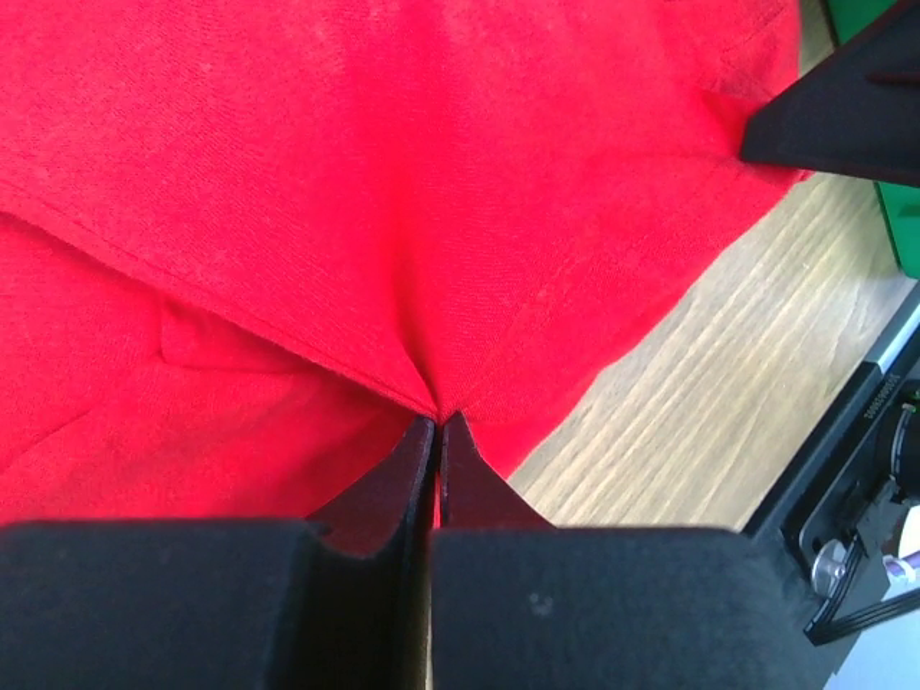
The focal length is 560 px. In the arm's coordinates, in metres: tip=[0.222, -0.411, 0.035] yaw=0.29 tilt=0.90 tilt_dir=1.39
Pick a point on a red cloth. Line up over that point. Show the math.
Red cloth: pixel (302, 226)
Spot straight below the gripper: (425, 416)
Error right in the picture ~ -0.033 m
Error up in the picture ~ 0.050 m
Picture right, in the arm's axes = (cos(yaw), sin(yaw)) = (cos(0.29), sin(0.29)) = (0.958, 0.286)
Picture up, in the arm's axes = (-sin(yaw), cos(yaw)) = (-0.286, 0.958)
Move = error right * picture right + error up * picture up = -0.033 * (0.958, 0.286) + 0.050 * (-0.286, 0.958) = (-0.046, 0.038) m
Target = tip + move = (0.222, -0.411) + (-0.046, 0.038) = (0.176, -0.373) m
Distance to move = sqrt((-0.046)**2 + 0.038**2) = 0.060 m
Lined up before moving (within 0.02 m)? 0.060 >= 0.02, so no
